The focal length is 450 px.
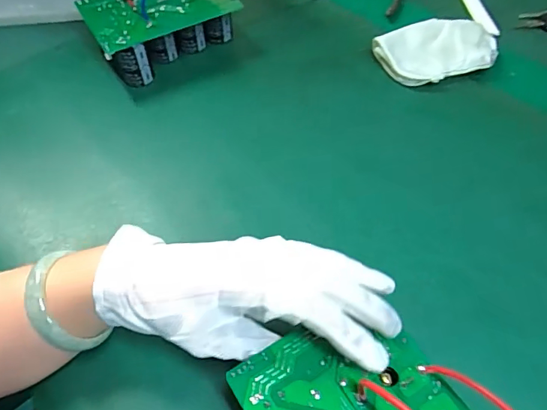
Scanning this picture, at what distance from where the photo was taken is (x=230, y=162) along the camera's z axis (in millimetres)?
450

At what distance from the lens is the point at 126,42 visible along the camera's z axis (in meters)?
0.464

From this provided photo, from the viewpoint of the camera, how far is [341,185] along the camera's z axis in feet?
1.417

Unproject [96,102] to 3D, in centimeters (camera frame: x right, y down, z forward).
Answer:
(-19.0, -11.0, 48.8)

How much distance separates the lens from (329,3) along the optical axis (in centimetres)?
61.1

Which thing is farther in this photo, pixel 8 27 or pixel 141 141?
pixel 8 27

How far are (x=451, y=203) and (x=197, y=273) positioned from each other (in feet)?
0.865

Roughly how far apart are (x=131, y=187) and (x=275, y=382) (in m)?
0.247

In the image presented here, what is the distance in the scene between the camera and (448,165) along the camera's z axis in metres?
0.447

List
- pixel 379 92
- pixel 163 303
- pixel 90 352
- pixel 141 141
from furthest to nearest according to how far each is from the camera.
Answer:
pixel 379 92 → pixel 141 141 → pixel 90 352 → pixel 163 303

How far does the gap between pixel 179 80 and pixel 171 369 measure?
12.68 inches

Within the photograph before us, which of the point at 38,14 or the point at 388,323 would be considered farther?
the point at 38,14

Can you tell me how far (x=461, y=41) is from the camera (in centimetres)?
51.9

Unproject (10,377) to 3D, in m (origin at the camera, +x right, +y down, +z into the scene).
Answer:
(-0.180, 0.119, 0.311)

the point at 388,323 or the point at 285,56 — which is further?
the point at 285,56

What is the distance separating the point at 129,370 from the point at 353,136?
0.296m

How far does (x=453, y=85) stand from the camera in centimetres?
51.0

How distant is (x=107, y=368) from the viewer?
318mm

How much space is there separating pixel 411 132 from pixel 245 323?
0.294 meters

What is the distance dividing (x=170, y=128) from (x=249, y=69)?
125 millimetres

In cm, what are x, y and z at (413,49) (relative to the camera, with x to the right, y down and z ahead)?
(16.1, -17.9, 52.3)

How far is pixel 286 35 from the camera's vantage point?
0.569 meters

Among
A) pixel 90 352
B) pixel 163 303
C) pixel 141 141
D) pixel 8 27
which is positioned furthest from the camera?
pixel 8 27
